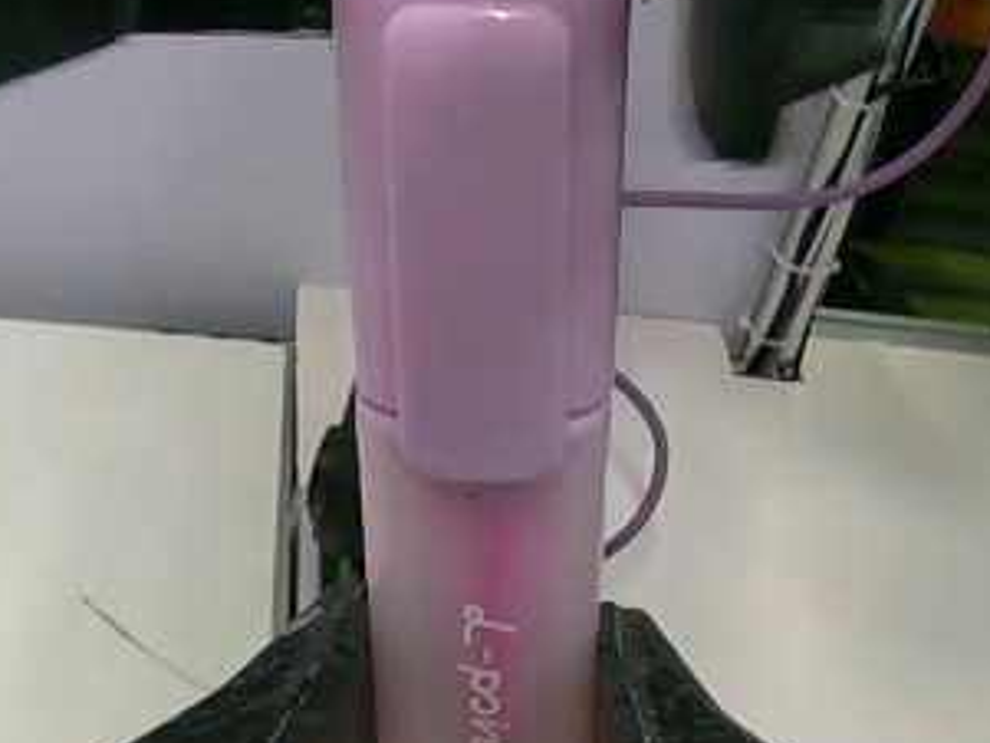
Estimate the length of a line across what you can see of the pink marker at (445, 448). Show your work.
Actual span ≈ 2.3 cm
Opposite edges: (360, 448), (603, 448)
Span in pixels = 603 − 360 = 243 px
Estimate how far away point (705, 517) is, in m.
0.712
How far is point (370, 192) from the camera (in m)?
0.107
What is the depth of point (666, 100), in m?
0.747
